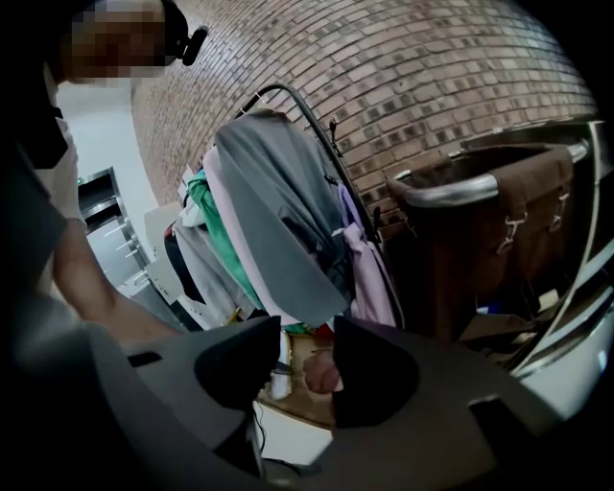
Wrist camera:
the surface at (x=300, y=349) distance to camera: 45 centimeters
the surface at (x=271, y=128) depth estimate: 33 centimeters
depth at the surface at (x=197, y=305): 132 centimeters
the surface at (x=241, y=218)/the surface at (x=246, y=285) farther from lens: the surface at (x=246, y=285)
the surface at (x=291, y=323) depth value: 36 centimeters
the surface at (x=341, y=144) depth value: 51 centimeters
